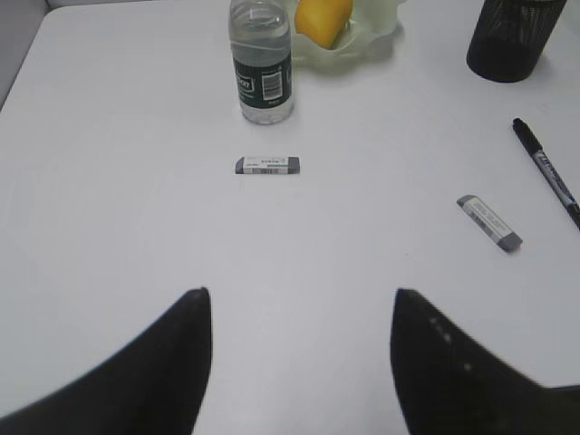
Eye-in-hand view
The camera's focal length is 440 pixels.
Input: The spot at (333,24) or the spot at (117,316): which one is nearer the camera?
[a] the spot at (117,316)
[b] the spot at (333,24)
Output: a
Input: Which of the two, the spot at (272,65) or the spot at (448,313), is further from the camera?
[a] the spot at (272,65)
[b] the spot at (448,313)
Output: a
Input: Relative to the camera, is the spot at (515,86) nearer than the spot at (497,304)?
[a] No
[b] Yes
Output: a
Input: camera to the spot at (78,343) distance pls
[a] 9.3 cm
[b] 34.8 cm
[c] 17.9 cm
[d] 4.8 cm
Output: b
Input: From the spot at (448,313), how far is the spot at (333,24)?
[a] 36.3 cm
[b] 73.2 cm
Output: a
Input: How far would I have to move to get from the spot at (497,304) to the spot at (117,316) in a straight line?
[a] 30.4 cm
[b] 54.4 cm
[c] 17.0 cm
Output: a
